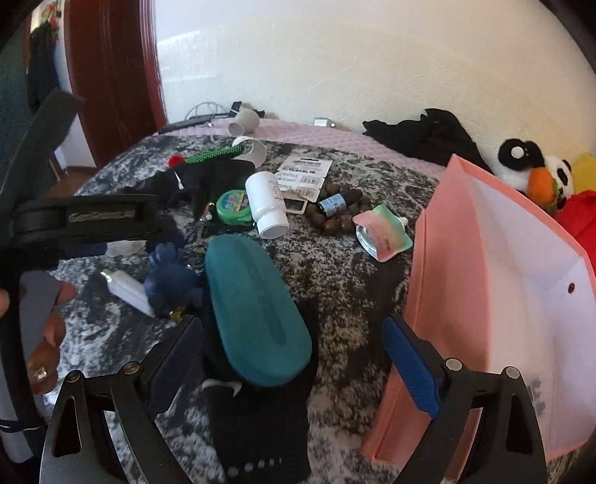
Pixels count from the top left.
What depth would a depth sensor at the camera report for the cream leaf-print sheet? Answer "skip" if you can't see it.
skip
Between the teal oblong case and the point at (382, 316), which is further from where the shot was taken? Answer "skip" if you can't see it.
The point at (382, 316) is further away.
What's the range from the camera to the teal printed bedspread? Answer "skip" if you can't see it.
skip
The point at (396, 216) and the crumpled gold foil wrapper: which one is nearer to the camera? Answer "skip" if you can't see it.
skip
